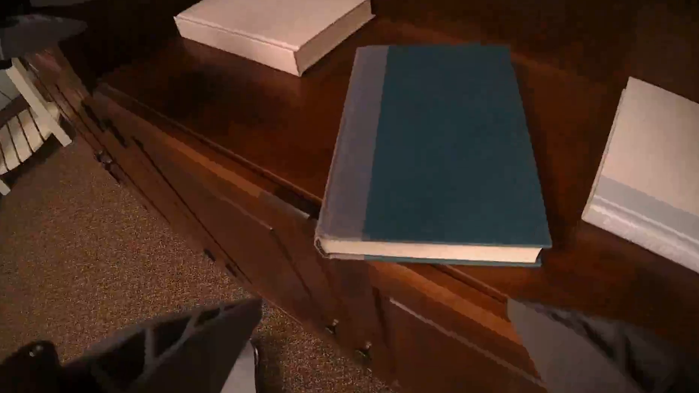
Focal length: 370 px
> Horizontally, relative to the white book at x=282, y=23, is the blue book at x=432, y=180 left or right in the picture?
Right
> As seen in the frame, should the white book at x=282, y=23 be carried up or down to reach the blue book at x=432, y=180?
Down
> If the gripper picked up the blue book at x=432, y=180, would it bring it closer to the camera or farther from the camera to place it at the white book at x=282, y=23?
Farther
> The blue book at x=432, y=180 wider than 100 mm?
Yep
